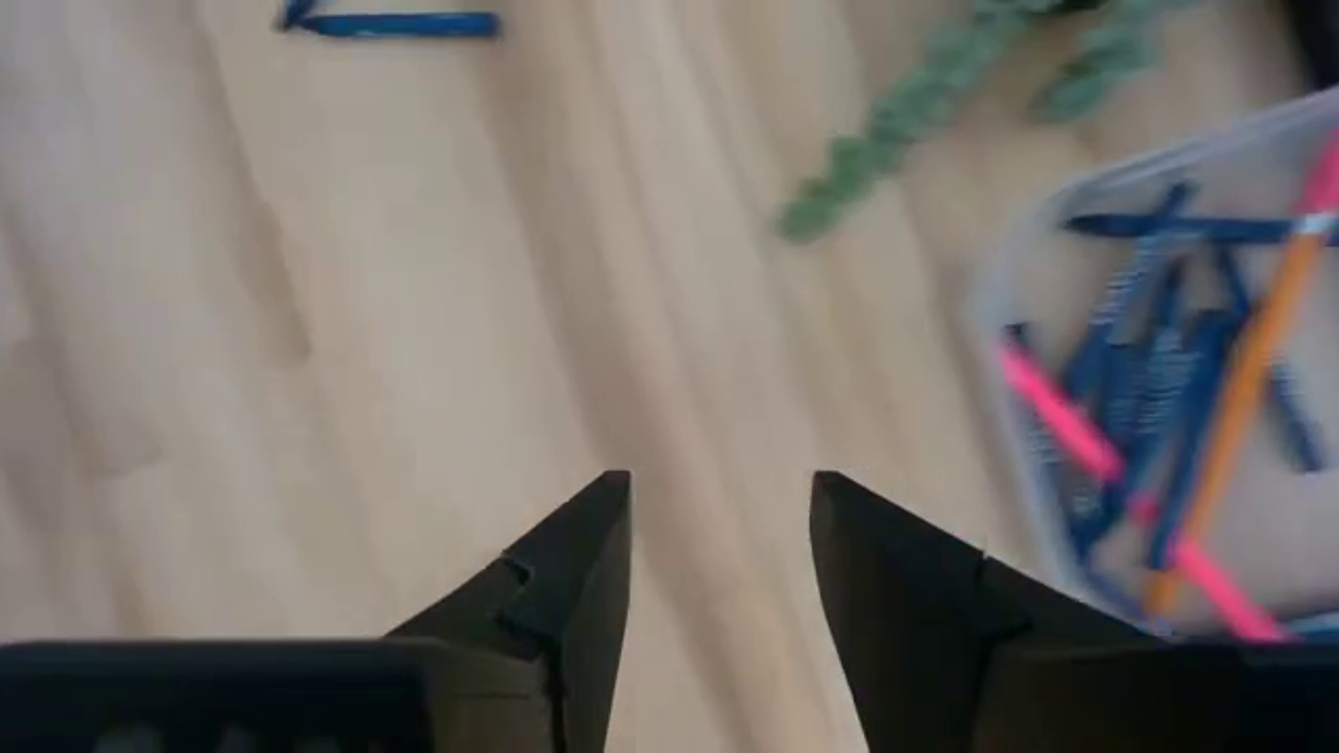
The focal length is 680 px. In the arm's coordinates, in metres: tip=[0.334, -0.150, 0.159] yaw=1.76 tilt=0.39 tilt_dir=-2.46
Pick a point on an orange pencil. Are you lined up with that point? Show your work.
Orange pencil: pixel (1271, 323)
Going straight down, the gripper lands at: (769, 420)
Offset right in the image: about 0.161 m
Offset up in the image: about 0.035 m
Image right, in the arm's axes = (cos(yaw), sin(yaw)) = (cos(1.76), sin(1.76)) = (-0.188, 0.982)
Image up, in the arm's axes = (-sin(yaw), cos(yaw)) = (-0.982, -0.188)
Move = offset right * image right + offset up * image up = 0.161 * (-0.188, 0.982) + 0.035 * (-0.982, -0.188) = (-0.065, 0.152) m
Target = tip + move = (0.334, -0.150) + (-0.065, 0.152) = (0.269, 0.002) m
Length of the move = sqrt((-0.065)^2 + 0.152^2) = 0.165 m
Lined up (within 0.02 m)? 0.165 >= 0.02, so no
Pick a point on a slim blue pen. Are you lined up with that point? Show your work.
Slim blue pen: pixel (1126, 283)
Going straight down, the gripper lands at: (769, 420)
Offset right in the image: about 0.125 m
Offset up in the image: about 0.050 m
Image right, in the arm's axes = (cos(yaw), sin(yaw)) = (cos(1.76), sin(1.76)) = (-0.188, 0.982)
Image up, in the arm's axes = (-sin(yaw), cos(yaw)) = (-0.982, -0.188)
Move = offset right * image right + offset up * image up = 0.125 * (-0.188, 0.982) + 0.050 * (-0.982, -0.188) = (-0.073, 0.113) m
Target = tip + move = (0.334, -0.150) + (-0.073, 0.113) = (0.261, -0.037) m
Length of the move = sqrt((-0.073)^2 + 0.113^2) = 0.135 m
Lined up (within 0.02 m)? 0.135 >= 0.02, so no
